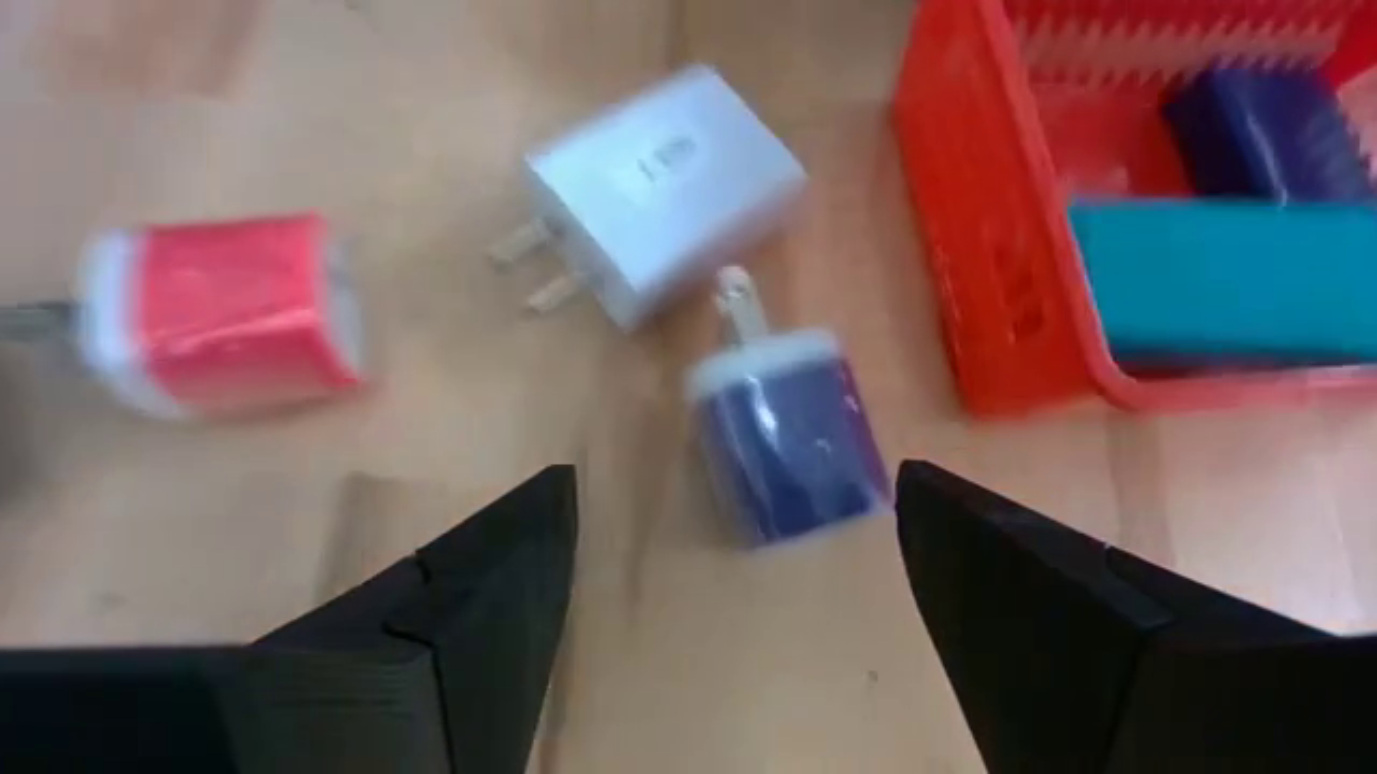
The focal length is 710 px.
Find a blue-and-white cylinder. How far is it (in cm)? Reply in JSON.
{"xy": [786, 439], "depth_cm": 12.0}
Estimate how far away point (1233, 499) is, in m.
0.160
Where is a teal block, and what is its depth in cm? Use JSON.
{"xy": [1246, 274], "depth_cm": 14.4}
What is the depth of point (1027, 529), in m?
0.080
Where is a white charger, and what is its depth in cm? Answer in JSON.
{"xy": [655, 192], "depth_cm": 13.9}
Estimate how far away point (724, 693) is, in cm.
13.3
